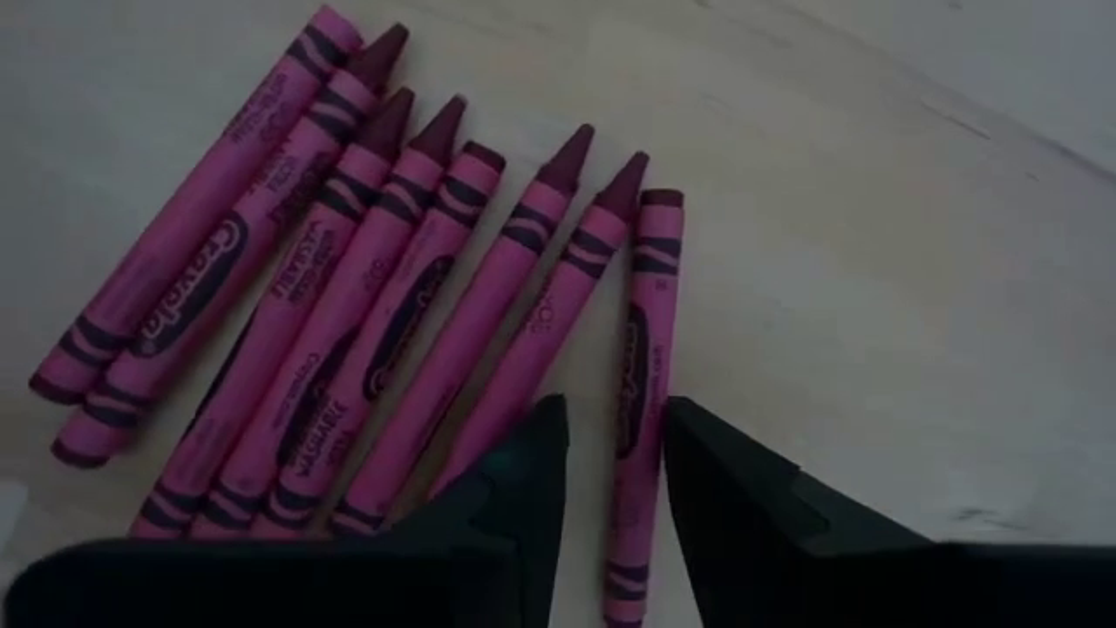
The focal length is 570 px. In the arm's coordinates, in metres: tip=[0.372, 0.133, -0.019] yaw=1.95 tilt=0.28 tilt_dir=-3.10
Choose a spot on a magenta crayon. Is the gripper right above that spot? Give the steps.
Magenta crayon: pixel (311, 363)
Where the gripper would land: (618, 411)
Error right in the picture ≈ -0.051 m
Error up in the picture ≈ 0.013 m
Picture right, in the arm's axes = (cos(yaw), sin(yaw)) = (cos(1.95), sin(1.95)) = (-0.370, 0.929)
Picture up, in the arm's axes = (-sin(yaw), cos(yaw)) = (-0.929, -0.370)
Move = error right · picture right + error up · picture up = -0.051 · (-0.370, 0.929) + 0.013 · (-0.929, -0.370) = (0.007, -0.052) m
Target = tip + move = (0.372, 0.133) + (0.007, -0.052) = (0.379, 0.081) m
Length of the move = √(0.007² + (-0.052)²) = 0.052 m
Lined up (within 0.02 m)? 0.052 ≥ 0.02, so no
